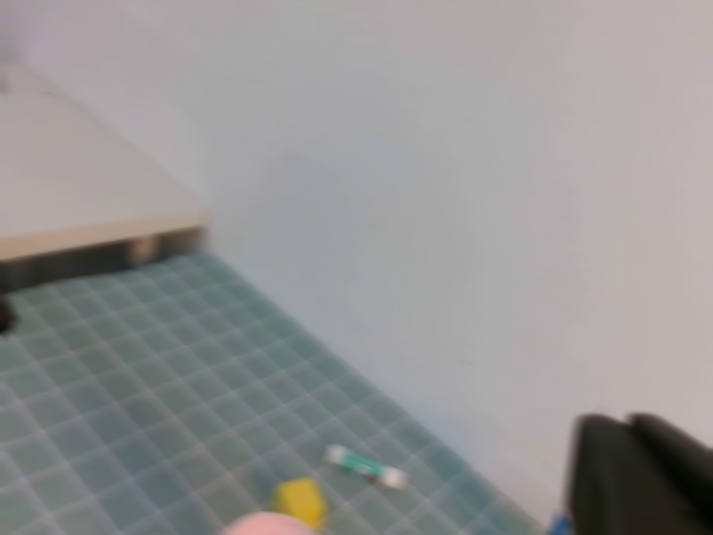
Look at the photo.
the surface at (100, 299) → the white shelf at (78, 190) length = 19.7 centimetres
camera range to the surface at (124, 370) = 76.8 centimetres
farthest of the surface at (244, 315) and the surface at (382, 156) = The surface at (244, 315)
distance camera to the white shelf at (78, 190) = 97.0 centimetres
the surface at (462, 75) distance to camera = 69.7 centimetres
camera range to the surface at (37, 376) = 72.4 centimetres
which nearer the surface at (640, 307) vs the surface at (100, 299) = The surface at (640, 307)
